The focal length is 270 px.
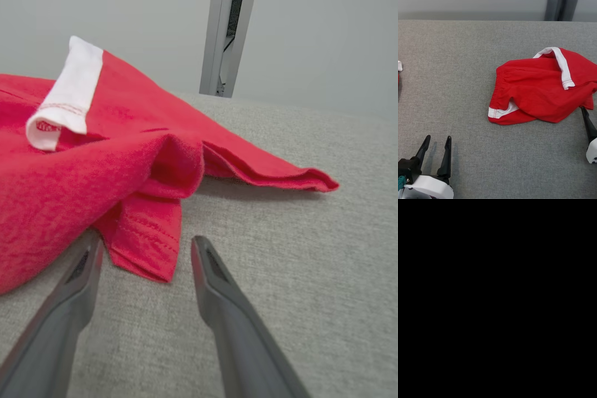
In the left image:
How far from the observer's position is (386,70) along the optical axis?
19.08 inches

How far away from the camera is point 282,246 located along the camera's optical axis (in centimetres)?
14.3

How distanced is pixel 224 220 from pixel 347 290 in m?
0.06

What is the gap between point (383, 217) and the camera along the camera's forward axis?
17.3 centimetres

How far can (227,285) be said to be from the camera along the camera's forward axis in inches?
3.26

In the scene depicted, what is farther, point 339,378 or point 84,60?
point 84,60

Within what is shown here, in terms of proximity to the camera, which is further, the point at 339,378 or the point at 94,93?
the point at 94,93

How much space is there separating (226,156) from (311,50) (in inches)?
17.14

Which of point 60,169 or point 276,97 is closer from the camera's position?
point 60,169

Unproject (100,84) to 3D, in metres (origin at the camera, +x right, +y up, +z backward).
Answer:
(-0.053, 0.062, -0.140)

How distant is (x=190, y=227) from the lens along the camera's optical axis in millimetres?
141

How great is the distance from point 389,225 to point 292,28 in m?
0.41

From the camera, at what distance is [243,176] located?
5.66 inches

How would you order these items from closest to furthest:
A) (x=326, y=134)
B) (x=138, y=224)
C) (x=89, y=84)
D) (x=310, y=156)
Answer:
(x=138, y=224)
(x=89, y=84)
(x=310, y=156)
(x=326, y=134)

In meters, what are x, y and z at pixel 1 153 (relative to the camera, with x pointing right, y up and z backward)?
(-0.081, 0.019, -0.099)

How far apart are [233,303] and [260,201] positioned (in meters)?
0.09

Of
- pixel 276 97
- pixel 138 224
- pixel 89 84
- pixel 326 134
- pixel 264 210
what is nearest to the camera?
pixel 138 224

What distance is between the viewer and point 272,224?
6.01 inches

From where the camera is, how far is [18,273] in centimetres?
9.2

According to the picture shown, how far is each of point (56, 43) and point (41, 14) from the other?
54mm

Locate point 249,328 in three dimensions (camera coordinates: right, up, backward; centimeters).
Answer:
(1.2, -3.2, -7.1)

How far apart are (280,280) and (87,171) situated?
94 millimetres

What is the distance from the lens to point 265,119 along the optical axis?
0.26 m
